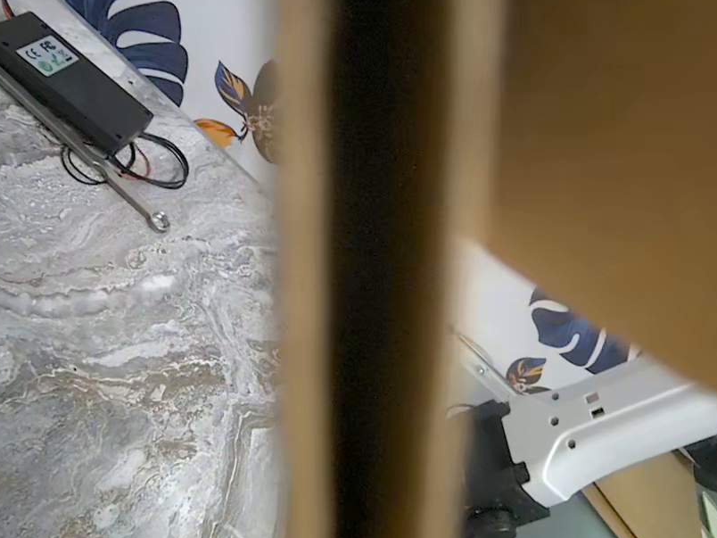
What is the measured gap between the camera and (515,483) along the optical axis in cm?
46.0

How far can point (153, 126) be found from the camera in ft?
2.009

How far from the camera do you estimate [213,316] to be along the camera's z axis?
20.80 inches

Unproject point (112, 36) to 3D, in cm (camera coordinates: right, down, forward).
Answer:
(-29.5, -26.1, 70.7)

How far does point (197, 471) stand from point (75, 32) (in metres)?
0.437

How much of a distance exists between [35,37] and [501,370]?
64.1 centimetres

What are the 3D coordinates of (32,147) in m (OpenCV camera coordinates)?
(-0.272, -0.095, 0.492)

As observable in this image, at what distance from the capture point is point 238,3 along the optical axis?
65.5cm

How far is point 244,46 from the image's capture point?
2.224ft

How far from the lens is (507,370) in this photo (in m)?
0.803

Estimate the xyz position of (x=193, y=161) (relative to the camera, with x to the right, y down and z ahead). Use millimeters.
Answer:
(-175, -107, 626)

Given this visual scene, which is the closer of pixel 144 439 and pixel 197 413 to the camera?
pixel 144 439

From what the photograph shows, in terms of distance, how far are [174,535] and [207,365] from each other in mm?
133

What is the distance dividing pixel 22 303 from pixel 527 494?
0.390m

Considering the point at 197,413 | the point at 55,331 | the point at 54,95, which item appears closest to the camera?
the point at 55,331

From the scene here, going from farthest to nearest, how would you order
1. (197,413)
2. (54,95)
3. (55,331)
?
(54,95) → (197,413) → (55,331)

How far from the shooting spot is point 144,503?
0.399 metres

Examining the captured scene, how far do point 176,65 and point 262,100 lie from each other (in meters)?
0.112

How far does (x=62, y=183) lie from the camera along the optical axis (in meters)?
0.494

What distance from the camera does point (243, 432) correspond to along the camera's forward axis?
0.483 metres

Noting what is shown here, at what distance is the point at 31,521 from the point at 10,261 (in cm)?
17.2
